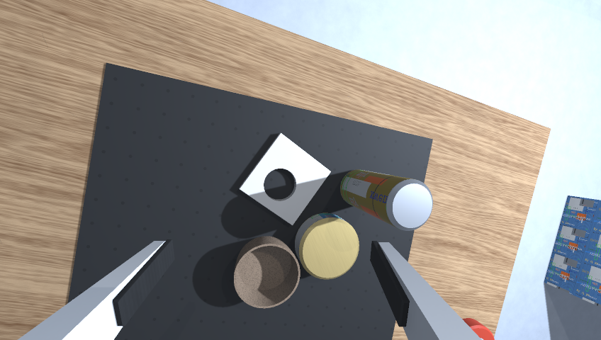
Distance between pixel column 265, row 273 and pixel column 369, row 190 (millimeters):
186
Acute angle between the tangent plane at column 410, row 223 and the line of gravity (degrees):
90
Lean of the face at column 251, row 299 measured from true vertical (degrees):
3
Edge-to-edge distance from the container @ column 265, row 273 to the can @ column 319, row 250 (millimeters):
4
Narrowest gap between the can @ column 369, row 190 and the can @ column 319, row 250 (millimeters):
23
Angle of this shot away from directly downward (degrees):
14
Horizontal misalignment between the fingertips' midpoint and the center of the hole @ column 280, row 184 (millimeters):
42
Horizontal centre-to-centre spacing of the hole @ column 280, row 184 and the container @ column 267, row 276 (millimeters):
112
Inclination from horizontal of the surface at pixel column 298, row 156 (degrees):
0
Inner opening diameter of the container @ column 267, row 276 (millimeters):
78
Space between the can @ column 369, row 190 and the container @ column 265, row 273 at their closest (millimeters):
101
